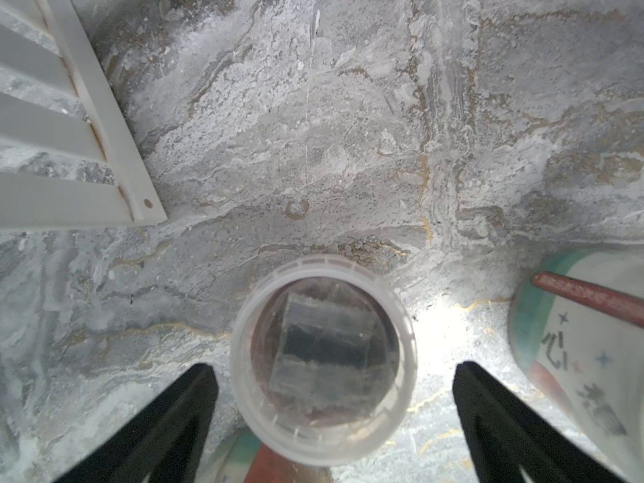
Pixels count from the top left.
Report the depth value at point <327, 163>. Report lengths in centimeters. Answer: 15.5 centimeters
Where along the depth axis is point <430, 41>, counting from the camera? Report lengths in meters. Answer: 0.142 meters
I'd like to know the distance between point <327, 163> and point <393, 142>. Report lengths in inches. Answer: 1.5 inches
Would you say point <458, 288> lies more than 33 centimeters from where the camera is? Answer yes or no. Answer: no
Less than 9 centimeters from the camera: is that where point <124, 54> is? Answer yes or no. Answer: no
